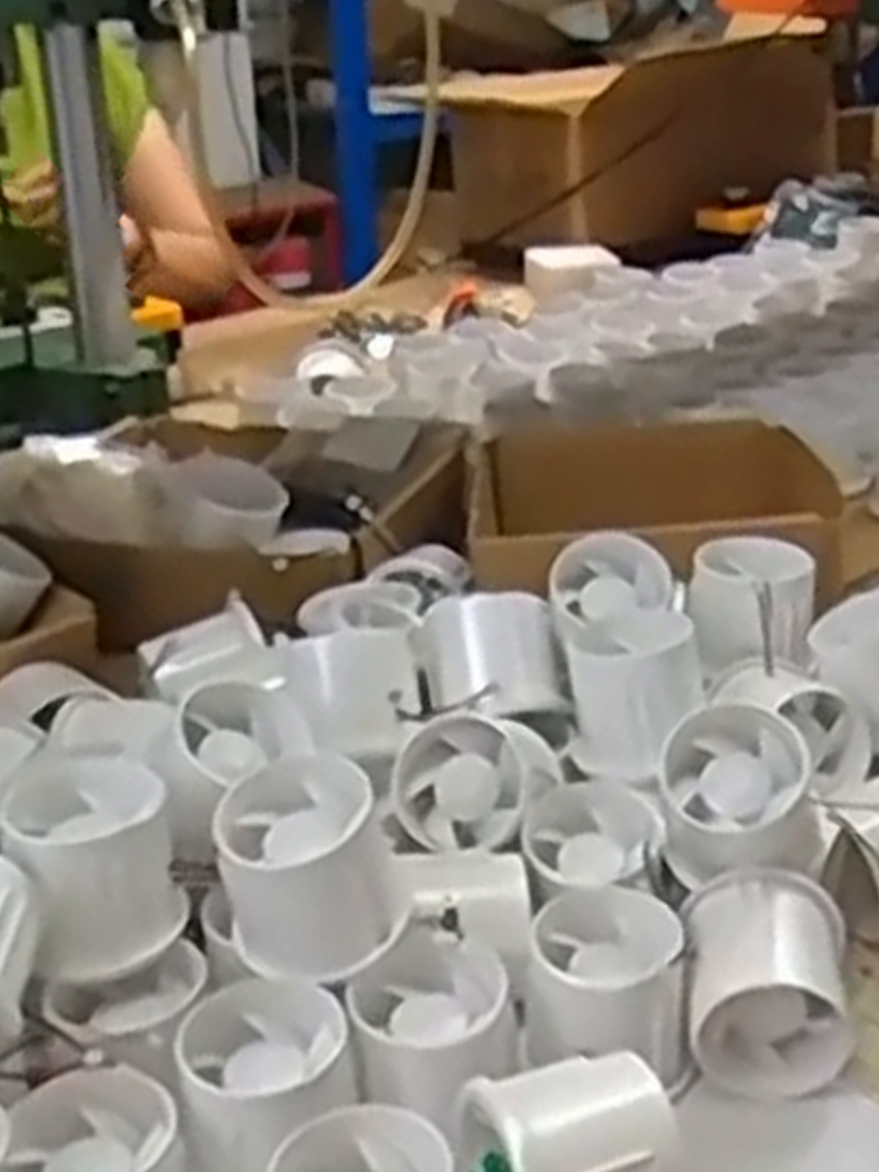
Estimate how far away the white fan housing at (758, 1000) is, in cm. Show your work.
Edge pixels: (768, 870), (768, 1102)
True span: about 7.7 cm
Apparent span = 1102 - 870 = 232 px
Focal length: about 1600 px
Distance from the camera = focal length * true span / apparent span = 1600 * 7.7 / 232 = 53.1 cm
